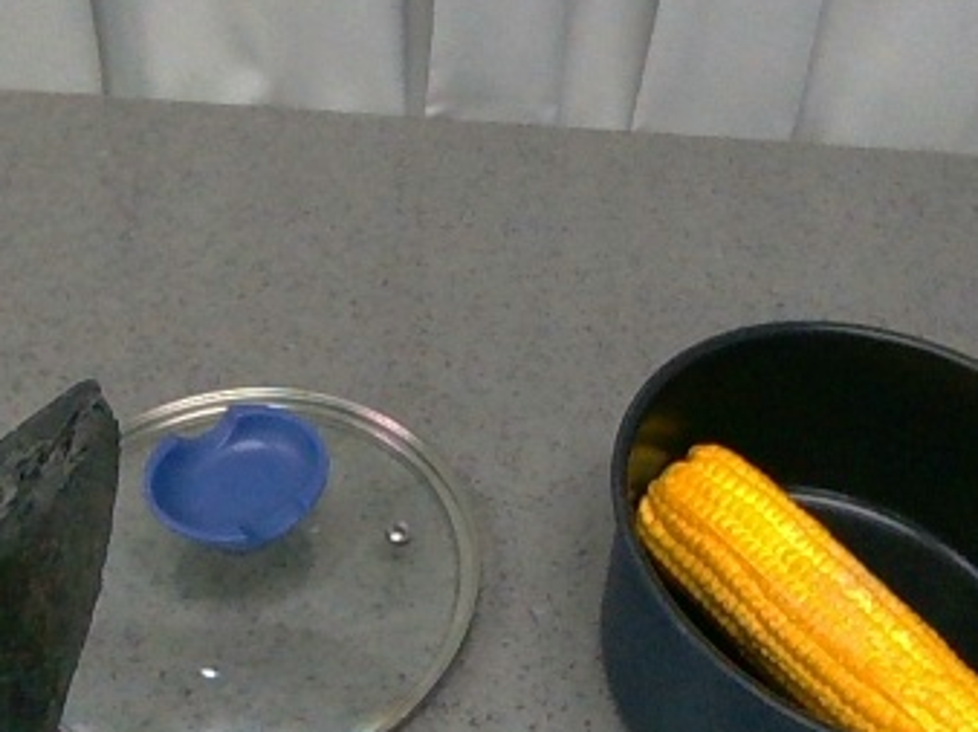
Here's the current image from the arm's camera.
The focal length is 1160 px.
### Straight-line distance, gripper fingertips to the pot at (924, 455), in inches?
14.4 in

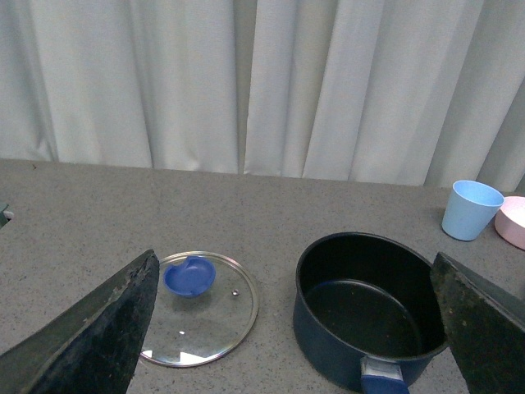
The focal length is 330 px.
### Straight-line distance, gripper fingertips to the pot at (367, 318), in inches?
13.9 in

